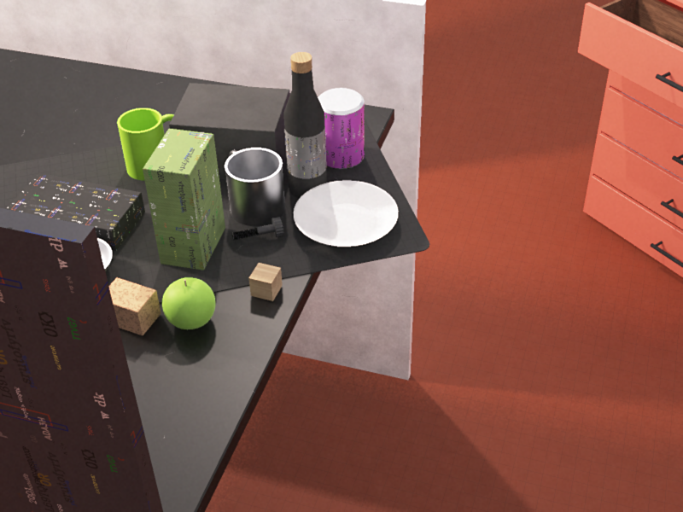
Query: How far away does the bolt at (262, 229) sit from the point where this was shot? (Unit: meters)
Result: 1.43 metres
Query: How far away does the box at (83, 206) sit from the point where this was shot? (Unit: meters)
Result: 1.45 metres
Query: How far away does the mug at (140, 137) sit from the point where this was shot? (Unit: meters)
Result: 1.50 metres
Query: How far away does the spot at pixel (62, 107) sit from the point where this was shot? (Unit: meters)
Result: 1.72 metres
